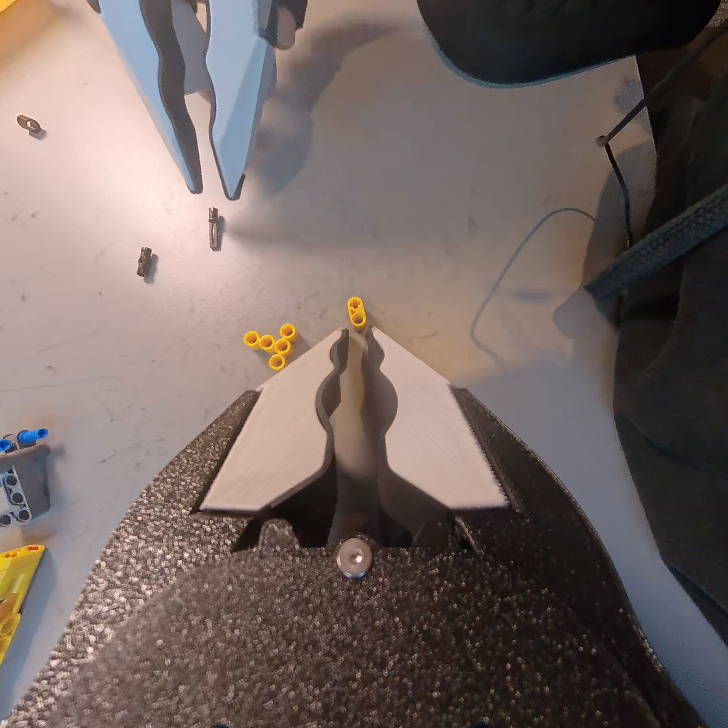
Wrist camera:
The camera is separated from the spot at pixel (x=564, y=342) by 0.150 m.
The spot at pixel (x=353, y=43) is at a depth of 0.204 m.
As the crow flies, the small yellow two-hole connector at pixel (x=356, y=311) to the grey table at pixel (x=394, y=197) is 0.077 m.
